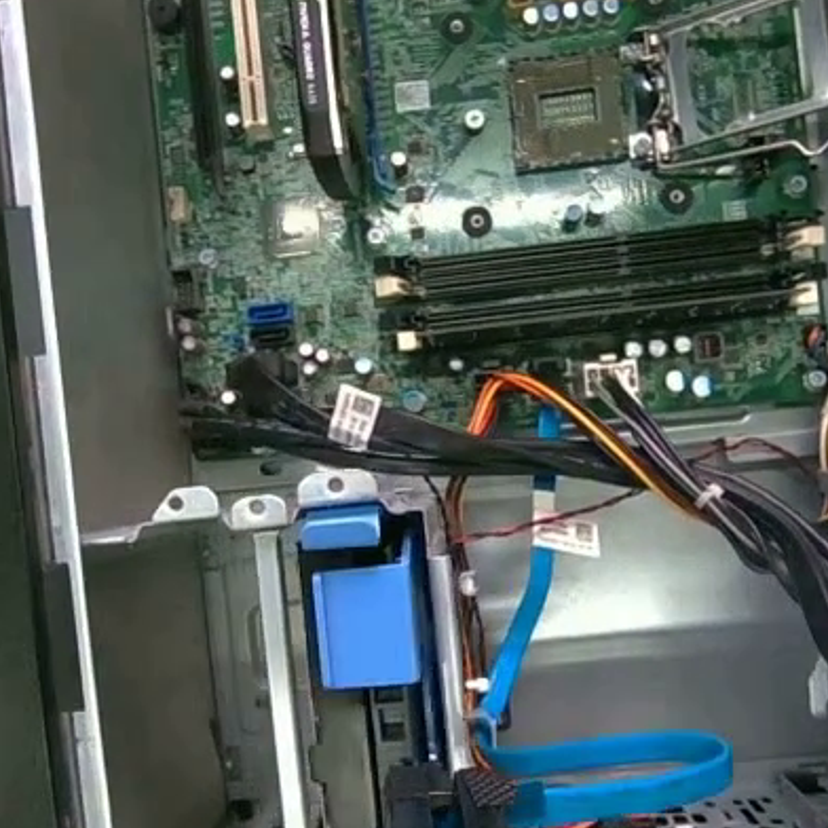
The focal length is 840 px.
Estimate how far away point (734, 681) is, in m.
0.331
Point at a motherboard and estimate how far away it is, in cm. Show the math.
Location: (434, 184)
Edges: (165, 195), (816, 195)
Size in pixels = 816 - 165 = 651 px
Physical size: about 24.7 cm
Distance from the camera = focal length * physical size / size in pixels = 840 * 24.7 / 651 = 31.9 cm
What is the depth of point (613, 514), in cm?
33.5
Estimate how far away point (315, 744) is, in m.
0.191
